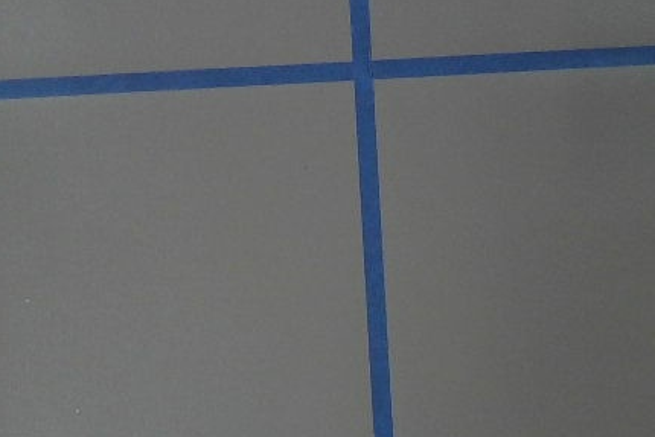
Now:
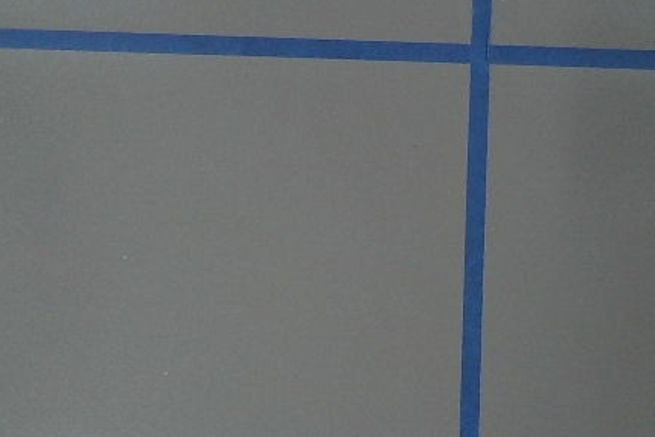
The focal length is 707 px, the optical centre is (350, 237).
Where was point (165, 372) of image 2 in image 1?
[78, 412]
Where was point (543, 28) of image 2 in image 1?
[423, 39]
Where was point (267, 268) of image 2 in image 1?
[170, 301]
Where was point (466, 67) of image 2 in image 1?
[351, 84]
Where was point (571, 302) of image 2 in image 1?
[476, 308]
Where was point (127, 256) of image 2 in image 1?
[31, 301]
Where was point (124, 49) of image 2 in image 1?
[10, 96]
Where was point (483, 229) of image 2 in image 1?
[381, 243]
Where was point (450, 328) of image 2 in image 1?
[357, 344]
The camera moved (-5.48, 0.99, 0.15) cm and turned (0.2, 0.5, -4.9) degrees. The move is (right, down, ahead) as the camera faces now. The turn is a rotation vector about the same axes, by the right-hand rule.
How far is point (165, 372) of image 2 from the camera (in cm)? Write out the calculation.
Match in image 1: (78, 412)
Lens distortion: small
Corrected for the turn = (78, 412) rotated by (-0.2, -0.5, 4.9) degrees = (57, 391)
Parallax in x = 57 - 165 = -108 px
Pixels from centre = 57 - 350 = -293 px
Depth = (focal length * move right - pixels from centre * move ahead) / parallax = (707 * (-5.48) - (-293) * 0.15) / (-108) = (-3874.36 - (-43.95)) / (-108) = -3830.41 / (-108) = 35.5 cm
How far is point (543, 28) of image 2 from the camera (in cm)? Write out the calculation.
Match in image 1: (423, 39)
Lens distortion: small
Corrected for the turn = (423, 39) rotated by (-0.2, -0.5, 4.9) degrees = (433, 49)
Parallax in x = 433 - 543 = -110 px
Pixels from centre = 433 - 350 = 83 px
Depth = (focal length * move right - pixels from centre * move ahead) / parallax = (707 * (-5.48) - 83 * 0.15) / (-110) = (-3874.36 - 12.45) / (-110) = -3886.81 / (-110) = 35.3 cm
